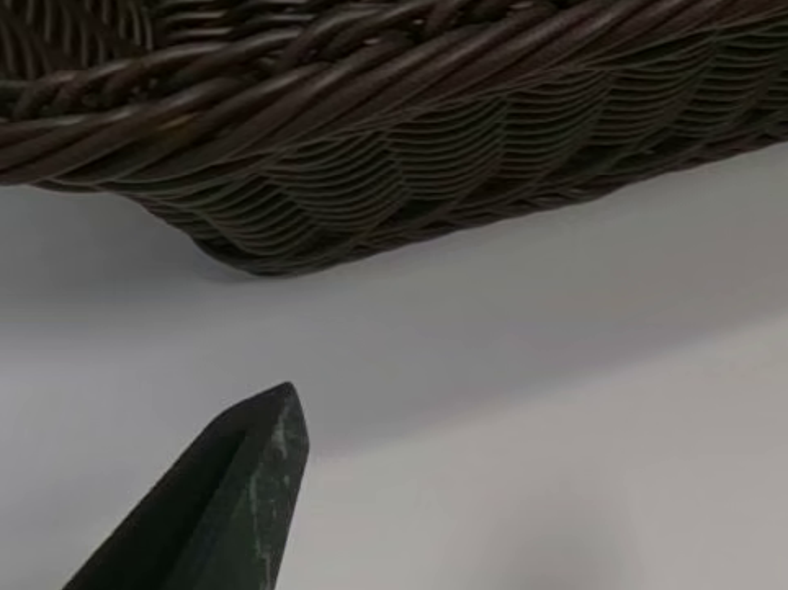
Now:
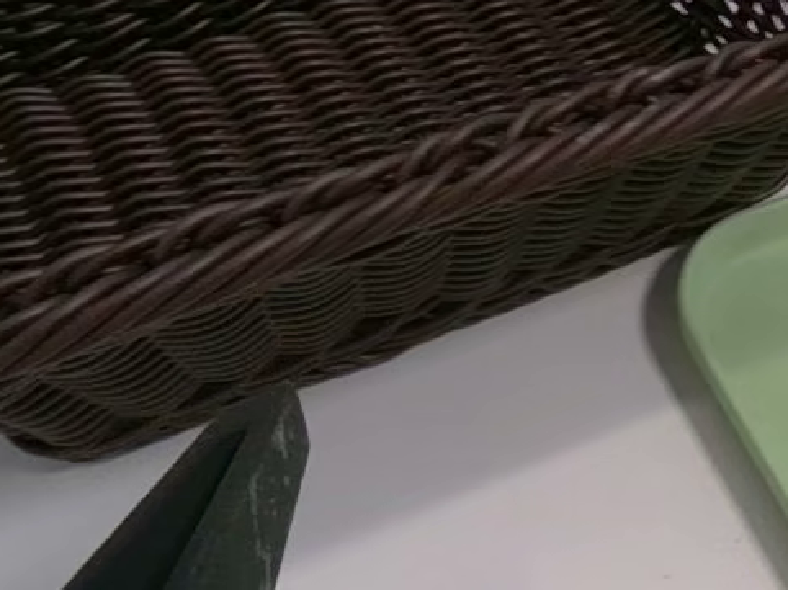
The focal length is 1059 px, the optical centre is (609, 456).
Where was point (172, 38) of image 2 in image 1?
out of view
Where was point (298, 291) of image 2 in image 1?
[547, 98]
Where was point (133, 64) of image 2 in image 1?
out of view
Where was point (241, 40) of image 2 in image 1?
out of view
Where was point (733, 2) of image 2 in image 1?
out of view
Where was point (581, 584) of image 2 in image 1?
out of view
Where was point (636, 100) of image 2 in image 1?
out of view
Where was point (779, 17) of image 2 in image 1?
out of view
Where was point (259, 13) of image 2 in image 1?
out of view
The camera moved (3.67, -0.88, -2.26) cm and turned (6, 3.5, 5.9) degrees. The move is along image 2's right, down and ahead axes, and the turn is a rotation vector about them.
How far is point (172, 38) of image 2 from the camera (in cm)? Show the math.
Same point in image 1: out of view, so can't triangulate
Estimated depth ~ 33.1 cm
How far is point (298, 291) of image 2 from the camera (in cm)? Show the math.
Same point in image 1: (547, 98)
Lens distortion: small
With the camera's turn undone = (547, 98) rotated by (-6, -3.5, -5.9) degrees = (454, 227)
Disparity in x = 454 - 298 = 156 px
Pixels from centre = 454 - 609 = -155 px
Depth = (focal length * move right - pixels from centre * move ahead) / disparity = (1059 * 3.67 - (-155) * (-2.26)) / 156 = (3886.53 - 350.3) / 156 = 3536.23 / 156 = 22.7 cm
